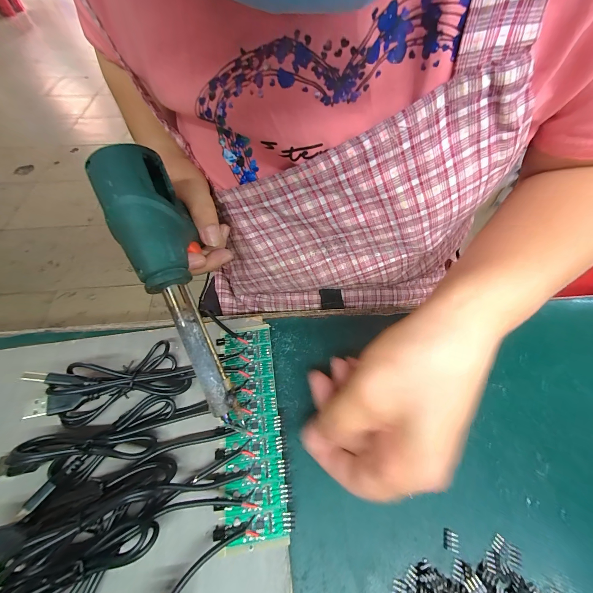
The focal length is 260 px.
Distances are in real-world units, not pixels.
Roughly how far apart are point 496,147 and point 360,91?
0.10 meters

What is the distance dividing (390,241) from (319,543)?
0.22m

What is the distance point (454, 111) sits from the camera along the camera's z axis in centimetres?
15.2

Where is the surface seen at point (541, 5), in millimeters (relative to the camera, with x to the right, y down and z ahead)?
(111, -132, 118)

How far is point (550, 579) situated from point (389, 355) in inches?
6.78

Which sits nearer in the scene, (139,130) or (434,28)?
(434,28)

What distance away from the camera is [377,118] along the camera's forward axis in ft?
0.54

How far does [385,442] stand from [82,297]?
138.2 centimetres

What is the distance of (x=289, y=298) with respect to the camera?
12.72 inches

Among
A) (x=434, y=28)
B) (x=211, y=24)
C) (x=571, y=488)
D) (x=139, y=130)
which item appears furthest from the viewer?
(x=139, y=130)

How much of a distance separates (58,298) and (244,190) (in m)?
1.32

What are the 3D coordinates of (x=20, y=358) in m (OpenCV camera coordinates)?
(-0.219, 0.049, 0.205)

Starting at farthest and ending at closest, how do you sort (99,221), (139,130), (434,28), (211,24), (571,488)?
(99,221)
(139,130)
(571,488)
(211,24)
(434,28)

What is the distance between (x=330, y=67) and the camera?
142 mm

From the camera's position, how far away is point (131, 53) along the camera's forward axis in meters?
0.19

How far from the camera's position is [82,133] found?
1686mm

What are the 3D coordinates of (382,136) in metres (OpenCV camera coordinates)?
(0.055, -0.102, 0.165)

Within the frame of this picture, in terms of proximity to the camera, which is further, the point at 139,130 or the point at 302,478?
the point at 139,130

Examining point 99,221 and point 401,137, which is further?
point 99,221

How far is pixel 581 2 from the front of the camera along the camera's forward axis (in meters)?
0.12

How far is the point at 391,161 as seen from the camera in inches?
6.89

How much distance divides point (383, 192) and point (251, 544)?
0.24 m

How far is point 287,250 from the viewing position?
253 mm
